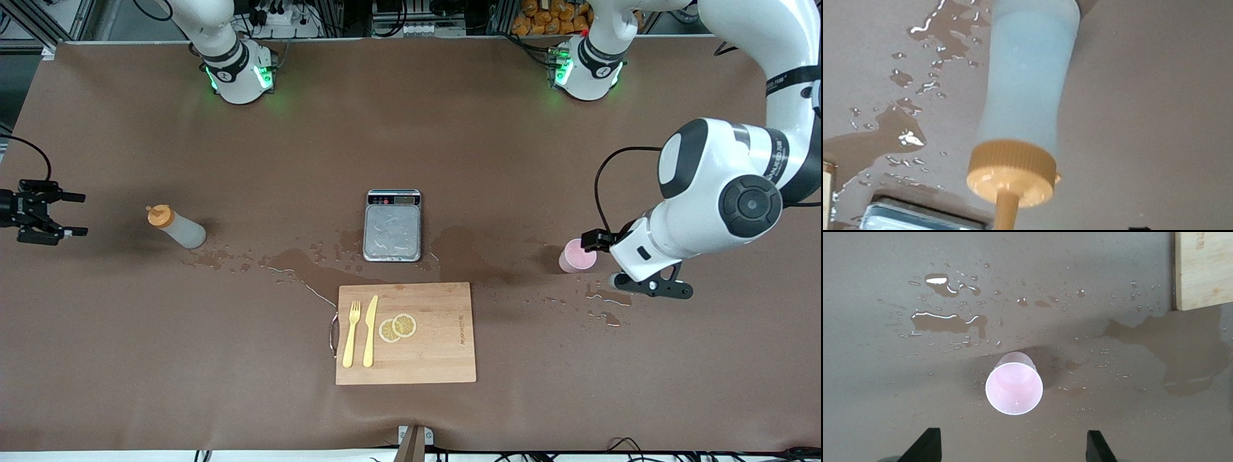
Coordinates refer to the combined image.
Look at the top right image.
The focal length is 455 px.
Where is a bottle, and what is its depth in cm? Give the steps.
Location: (1025, 91)
Endpoints: (982, 114), (1056, 125)
Apparent span = √((1056 - 982)² + (125 - 114)²) = 75 px
Physical span ≈ 4.9 cm
Distance from the camera = focal length · physical span / apparent span = 455 · 4.9 / 75 = 29.7 cm
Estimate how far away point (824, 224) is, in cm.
81.2
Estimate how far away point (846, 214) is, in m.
0.808
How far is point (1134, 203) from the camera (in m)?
0.635
